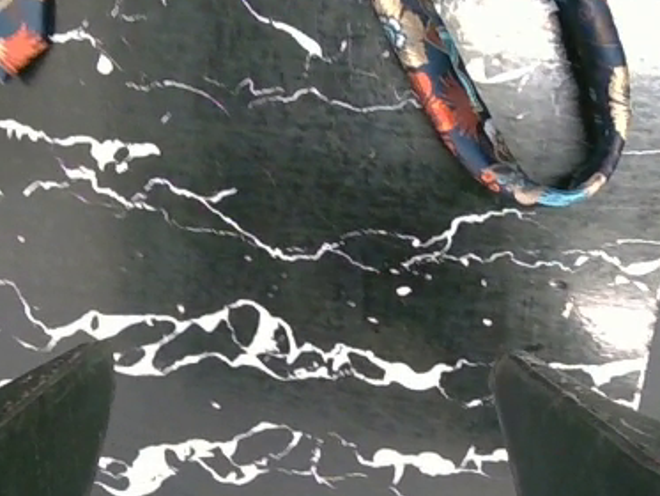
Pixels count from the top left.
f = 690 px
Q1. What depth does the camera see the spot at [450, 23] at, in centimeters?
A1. ~22.0 cm

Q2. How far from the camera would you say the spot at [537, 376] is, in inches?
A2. ~5.0 in

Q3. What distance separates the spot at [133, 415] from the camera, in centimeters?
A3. ~27.0 cm

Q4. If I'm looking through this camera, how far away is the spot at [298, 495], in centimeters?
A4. ~26.0 cm

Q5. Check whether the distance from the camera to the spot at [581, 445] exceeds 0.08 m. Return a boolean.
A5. True

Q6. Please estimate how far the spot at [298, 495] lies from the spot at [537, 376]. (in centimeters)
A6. ~16.0 cm

